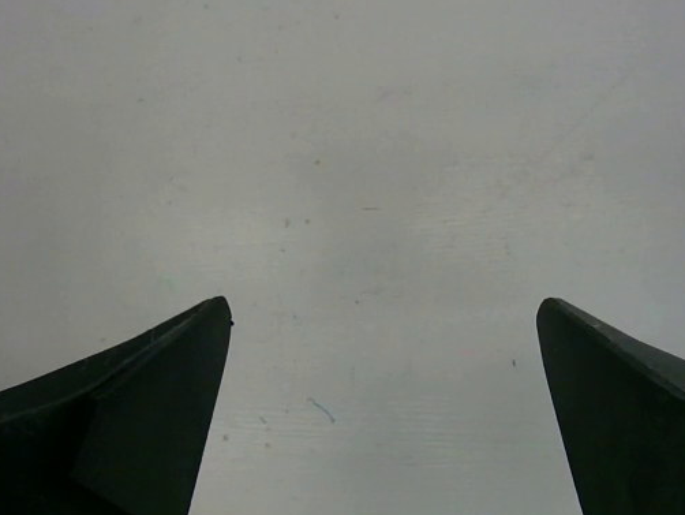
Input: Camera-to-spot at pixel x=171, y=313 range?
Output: Approx. 0.413 metres
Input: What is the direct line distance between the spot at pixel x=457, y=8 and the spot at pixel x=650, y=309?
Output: Approx. 0.245 metres
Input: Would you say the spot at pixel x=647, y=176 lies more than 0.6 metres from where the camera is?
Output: Nope
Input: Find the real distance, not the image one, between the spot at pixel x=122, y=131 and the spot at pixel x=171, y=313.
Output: Approx. 0.150 metres
